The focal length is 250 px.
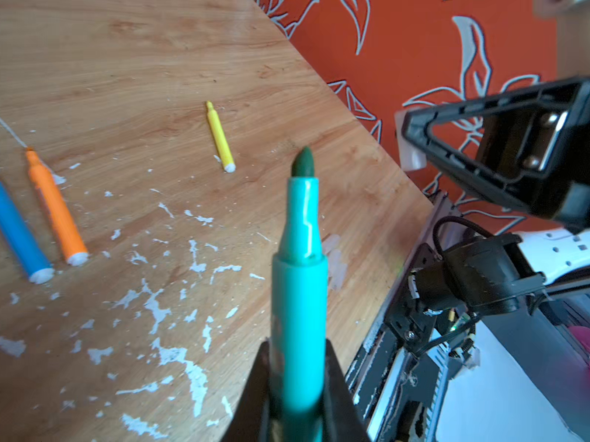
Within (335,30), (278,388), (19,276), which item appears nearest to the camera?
(278,388)

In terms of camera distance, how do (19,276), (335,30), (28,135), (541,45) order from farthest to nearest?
(335,30), (541,45), (28,135), (19,276)

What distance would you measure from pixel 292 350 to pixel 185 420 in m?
0.21

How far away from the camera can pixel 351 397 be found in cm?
7.0

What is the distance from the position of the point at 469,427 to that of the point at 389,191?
35.8 centimetres

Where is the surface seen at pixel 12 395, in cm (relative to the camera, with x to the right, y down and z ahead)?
(-19.7, 11.4, 17.4)

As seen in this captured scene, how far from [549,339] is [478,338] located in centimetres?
26.2

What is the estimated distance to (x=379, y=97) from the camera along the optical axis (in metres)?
0.61

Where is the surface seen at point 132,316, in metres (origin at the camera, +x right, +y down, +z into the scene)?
(-0.147, 0.080, 0.224)

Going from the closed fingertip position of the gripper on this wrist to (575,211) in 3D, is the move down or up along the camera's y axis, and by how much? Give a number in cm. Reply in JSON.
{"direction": "up", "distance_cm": 5.2}

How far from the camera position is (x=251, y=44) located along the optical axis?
513 millimetres

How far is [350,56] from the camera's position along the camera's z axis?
1.999 feet

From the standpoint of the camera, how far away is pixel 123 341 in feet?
0.70

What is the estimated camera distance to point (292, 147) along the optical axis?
430 mm

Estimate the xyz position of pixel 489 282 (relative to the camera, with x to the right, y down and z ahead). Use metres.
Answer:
(0.227, 0.067, 0.298)

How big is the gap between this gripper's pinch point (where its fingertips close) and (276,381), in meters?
0.03

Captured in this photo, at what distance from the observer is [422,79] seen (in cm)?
54.7

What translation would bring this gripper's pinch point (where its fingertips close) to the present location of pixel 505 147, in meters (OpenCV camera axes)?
(0.127, -0.089, 0.053)

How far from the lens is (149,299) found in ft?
0.78

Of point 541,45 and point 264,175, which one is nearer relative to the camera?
point 264,175

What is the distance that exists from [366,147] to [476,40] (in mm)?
264

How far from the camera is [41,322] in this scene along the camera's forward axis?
0.20 meters

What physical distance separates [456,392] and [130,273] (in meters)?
0.44

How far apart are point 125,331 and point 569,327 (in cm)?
91.1

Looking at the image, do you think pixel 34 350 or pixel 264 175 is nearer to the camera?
pixel 34 350

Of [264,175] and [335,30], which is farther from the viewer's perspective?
[335,30]

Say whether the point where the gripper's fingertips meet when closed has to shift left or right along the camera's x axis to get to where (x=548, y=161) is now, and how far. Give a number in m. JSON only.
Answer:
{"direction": "right", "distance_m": 0.134}
